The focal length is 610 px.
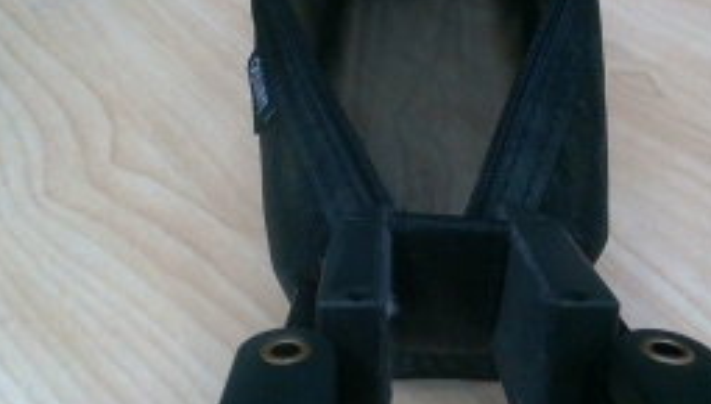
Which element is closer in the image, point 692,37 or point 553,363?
point 553,363

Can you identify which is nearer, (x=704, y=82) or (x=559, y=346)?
(x=559, y=346)

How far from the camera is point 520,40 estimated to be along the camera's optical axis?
23.9 cm

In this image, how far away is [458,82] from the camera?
0.762ft

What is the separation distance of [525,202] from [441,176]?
9.7 centimetres

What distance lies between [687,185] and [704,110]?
0.039m

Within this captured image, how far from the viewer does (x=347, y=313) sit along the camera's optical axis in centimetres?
7.4

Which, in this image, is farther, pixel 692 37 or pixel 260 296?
pixel 692 37

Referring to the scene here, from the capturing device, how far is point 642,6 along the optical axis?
257mm

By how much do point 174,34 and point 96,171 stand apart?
8.1 cm

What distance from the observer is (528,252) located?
0.086 m

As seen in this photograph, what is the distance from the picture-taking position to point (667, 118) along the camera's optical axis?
0.214 metres

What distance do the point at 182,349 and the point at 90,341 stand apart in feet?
0.094

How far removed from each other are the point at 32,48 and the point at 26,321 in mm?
146

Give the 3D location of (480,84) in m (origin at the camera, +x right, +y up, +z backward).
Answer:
(0.048, 0.044, -0.231)

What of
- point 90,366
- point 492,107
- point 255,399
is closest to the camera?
point 255,399

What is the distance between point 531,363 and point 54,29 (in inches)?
11.03

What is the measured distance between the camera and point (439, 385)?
160 millimetres

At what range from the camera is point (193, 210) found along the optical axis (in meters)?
0.208

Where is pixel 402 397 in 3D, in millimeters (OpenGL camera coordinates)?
(13, -52, -159)

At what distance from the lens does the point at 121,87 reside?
0.833ft

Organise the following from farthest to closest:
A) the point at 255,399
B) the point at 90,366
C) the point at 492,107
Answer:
the point at 492,107 > the point at 90,366 > the point at 255,399

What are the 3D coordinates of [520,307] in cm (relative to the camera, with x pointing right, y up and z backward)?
(2.4, -1.5, -8.6)
